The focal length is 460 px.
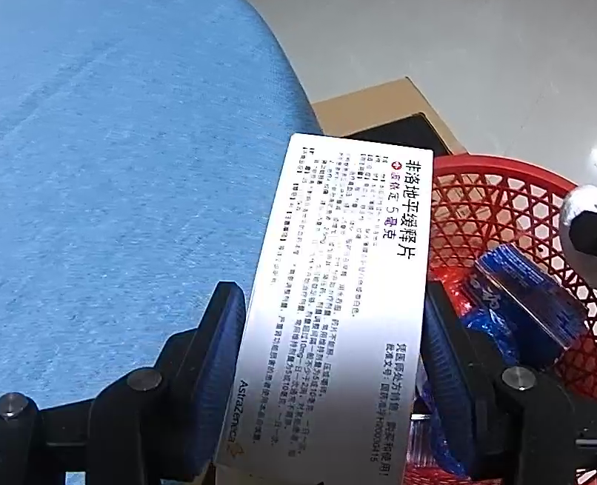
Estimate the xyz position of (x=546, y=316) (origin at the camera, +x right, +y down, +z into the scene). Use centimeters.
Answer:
(16.0, 5.4, 26.5)

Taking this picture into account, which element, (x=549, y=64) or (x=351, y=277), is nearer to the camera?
(x=351, y=277)

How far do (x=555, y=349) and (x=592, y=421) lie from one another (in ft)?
0.715

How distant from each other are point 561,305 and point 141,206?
0.908 feet

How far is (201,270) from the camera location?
0.727ft

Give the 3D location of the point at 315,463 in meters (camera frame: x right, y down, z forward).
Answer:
(0.003, 0.052, 0.098)

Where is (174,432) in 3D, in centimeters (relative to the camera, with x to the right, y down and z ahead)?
(-2.3, 3.5, 7.6)

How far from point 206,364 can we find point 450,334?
0.177 ft

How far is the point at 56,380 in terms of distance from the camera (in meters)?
0.196

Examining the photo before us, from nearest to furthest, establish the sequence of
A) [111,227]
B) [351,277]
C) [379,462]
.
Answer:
[379,462]
[351,277]
[111,227]

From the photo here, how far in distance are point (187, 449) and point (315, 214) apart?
0.076 metres

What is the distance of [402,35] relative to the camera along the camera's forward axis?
1.306 m

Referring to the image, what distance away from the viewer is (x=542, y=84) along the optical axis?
112.3cm

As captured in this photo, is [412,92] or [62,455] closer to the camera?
[62,455]

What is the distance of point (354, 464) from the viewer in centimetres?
9.7

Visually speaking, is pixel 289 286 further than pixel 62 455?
Yes

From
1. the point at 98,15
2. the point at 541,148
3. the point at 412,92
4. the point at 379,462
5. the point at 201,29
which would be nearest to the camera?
the point at 379,462

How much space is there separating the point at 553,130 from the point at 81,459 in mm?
1233

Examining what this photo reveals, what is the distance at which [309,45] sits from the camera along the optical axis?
1329 millimetres

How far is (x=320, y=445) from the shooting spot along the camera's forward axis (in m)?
0.100

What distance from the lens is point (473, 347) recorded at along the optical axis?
93mm

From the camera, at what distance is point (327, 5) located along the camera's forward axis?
1449mm

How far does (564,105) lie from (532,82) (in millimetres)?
122
